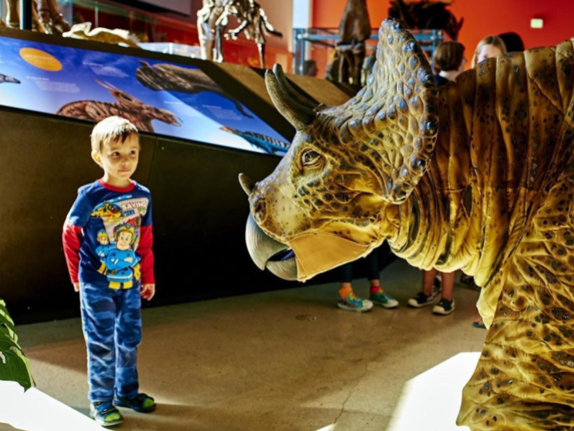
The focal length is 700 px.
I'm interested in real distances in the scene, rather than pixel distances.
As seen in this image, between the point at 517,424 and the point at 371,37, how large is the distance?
7032 millimetres

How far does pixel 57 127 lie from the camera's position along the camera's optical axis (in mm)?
3893

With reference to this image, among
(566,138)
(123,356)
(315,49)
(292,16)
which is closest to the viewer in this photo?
(566,138)

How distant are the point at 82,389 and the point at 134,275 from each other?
2.13ft

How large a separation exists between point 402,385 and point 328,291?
201 cm

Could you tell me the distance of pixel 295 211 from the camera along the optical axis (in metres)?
1.72

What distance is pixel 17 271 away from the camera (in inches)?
156

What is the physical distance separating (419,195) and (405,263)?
5.30m

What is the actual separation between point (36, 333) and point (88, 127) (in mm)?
1185

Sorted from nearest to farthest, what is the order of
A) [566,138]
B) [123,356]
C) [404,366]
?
[566,138], [123,356], [404,366]

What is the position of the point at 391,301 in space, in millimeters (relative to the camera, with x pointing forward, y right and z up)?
(4990, 748, -612)

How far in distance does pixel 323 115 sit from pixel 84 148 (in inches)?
102

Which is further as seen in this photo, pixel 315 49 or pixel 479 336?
pixel 315 49

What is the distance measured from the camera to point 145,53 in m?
4.88

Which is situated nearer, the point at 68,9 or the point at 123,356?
the point at 123,356

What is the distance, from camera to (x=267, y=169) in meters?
4.77

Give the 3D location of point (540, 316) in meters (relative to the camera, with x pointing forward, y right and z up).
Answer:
(1.37, 0.50, -0.20)

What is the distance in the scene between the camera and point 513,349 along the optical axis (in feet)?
4.63

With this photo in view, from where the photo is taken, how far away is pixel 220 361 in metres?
3.65

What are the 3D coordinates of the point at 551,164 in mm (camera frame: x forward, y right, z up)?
(1553, 589, 113)

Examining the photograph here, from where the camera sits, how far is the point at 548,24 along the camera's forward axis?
11.2 meters

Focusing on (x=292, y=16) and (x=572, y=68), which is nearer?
(x=572, y=68)

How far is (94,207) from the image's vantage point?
9.51 feet
